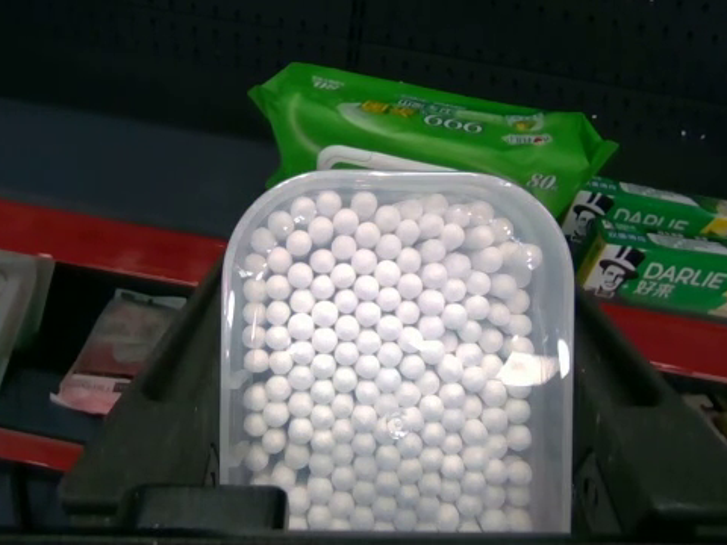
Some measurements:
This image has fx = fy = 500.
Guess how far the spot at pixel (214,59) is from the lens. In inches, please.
Its depth is about 23 in.
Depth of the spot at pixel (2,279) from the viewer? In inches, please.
Estimated at 27 in.
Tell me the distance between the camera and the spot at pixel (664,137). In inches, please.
Depth: 23 in.
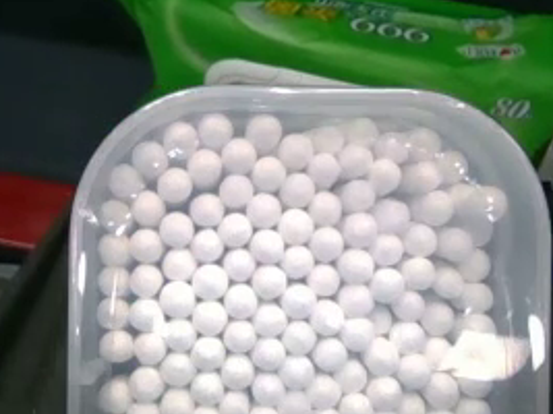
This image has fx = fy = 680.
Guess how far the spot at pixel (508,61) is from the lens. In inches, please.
Its depth is about 11 in.
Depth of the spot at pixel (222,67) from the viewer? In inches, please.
Estimated at 12 in.
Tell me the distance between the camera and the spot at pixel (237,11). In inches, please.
Depth: 11 in.
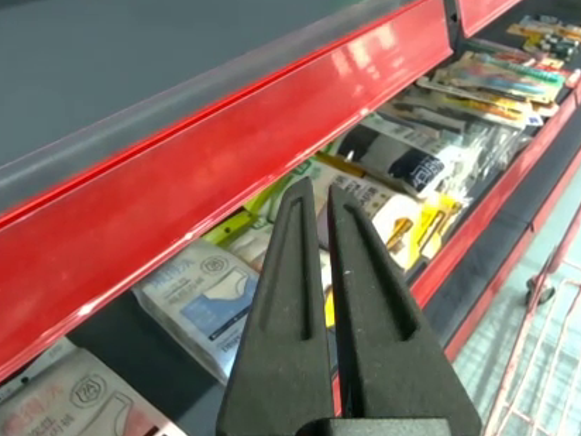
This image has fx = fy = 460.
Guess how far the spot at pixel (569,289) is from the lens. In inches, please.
Its depth is about 49 in.
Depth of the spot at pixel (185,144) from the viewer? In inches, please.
Estimated at 7 in.
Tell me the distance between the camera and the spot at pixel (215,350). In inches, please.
Depth: 20 in.
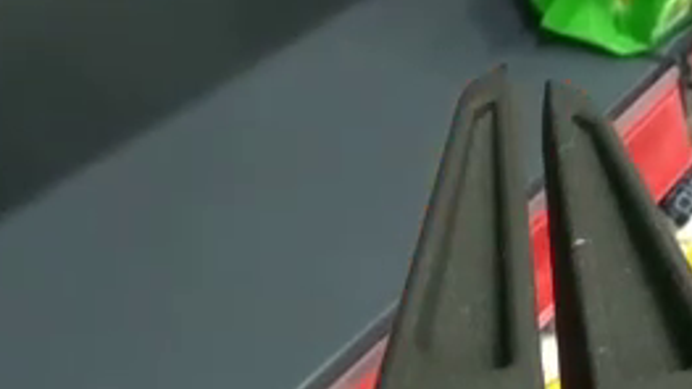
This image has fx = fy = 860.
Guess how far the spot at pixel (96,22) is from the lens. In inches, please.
Its depth is about 18 in.
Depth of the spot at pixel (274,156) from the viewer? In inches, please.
Estimated at 14 in.
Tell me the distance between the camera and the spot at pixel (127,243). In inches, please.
Depth: 13 in.
